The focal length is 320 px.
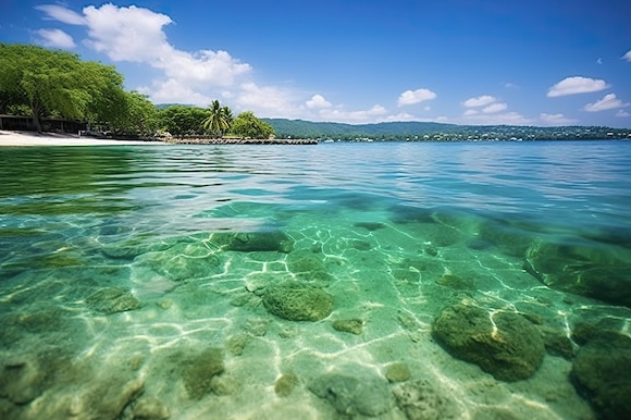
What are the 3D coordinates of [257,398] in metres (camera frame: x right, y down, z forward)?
(-0.57, 1.85, 3.17)

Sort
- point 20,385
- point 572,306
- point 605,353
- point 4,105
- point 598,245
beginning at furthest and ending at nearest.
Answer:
1. point 4,105
2. point 598,245
3. point 572,306
4. point 605,353
5. point 20,385

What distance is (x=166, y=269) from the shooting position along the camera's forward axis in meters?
5.55

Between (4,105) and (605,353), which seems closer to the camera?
(605,353)

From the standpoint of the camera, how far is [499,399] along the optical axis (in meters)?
3.34

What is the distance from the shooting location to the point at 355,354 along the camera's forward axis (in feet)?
12.8

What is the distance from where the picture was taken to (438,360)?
3.86 metres

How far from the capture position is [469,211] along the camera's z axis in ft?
27.8

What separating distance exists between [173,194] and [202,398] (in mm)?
8677

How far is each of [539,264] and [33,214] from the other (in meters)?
11.1

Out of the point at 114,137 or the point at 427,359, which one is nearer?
the point at 427,359

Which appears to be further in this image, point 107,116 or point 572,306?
point 107,116

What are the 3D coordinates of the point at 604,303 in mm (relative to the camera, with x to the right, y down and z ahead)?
(4312, 1388, 4952)

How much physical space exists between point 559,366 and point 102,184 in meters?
13.9

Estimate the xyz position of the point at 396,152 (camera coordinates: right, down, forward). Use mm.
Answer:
(11766, -8351, 47046)

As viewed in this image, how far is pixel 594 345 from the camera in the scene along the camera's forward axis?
12.9ft

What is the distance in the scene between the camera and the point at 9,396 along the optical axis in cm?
291

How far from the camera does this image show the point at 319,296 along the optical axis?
4940 mm

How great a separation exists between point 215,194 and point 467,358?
893 cm

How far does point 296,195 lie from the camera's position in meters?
11.0

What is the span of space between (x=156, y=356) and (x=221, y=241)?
10.9 ft

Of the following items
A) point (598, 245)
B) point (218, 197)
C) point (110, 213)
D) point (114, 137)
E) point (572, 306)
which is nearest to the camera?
point (572, 306)

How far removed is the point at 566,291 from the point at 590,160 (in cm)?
2077
